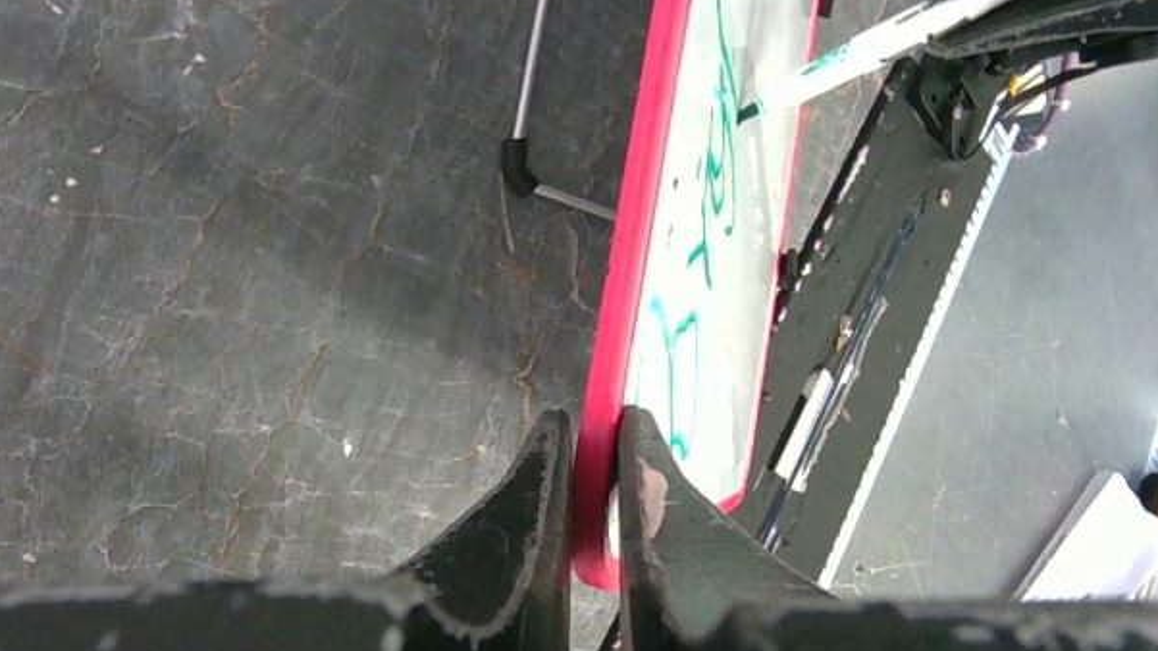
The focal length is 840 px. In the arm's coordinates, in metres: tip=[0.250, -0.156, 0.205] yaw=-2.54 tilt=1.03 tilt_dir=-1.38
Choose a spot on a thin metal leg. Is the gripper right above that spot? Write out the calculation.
Thin metal leg: at (536, 37)
Spot straight below the gripper: (308, 382)
Offset right in the image: about 0.097 m
Offset up in the image: about 0.150 m
Image right, in the arm's axes = (cos(yaw), sin(yaw)) = (cos(-2.54), sin(-2.54)) = (-0.824, -0.566)
Image up, in the arm's axes = (-sin(yaw), cos(yaw)) = (0.566, -0.824)
Move = offset right * image right + offset up * image up = 0.097 * (-0.824, -0.566) + 0.150 * (0.566, -0.824) = (0.005, -0.179) m
Goal = tip + move = (0.250, -0.156) + (0.005, -0.179) = (0.255, -0.335) m
Distance to move = sqrt(0.005^2 + (-0.179)^2) = 0.179 m
Lined up (within 0.02 m)? 0.179 >= 0.02, so no
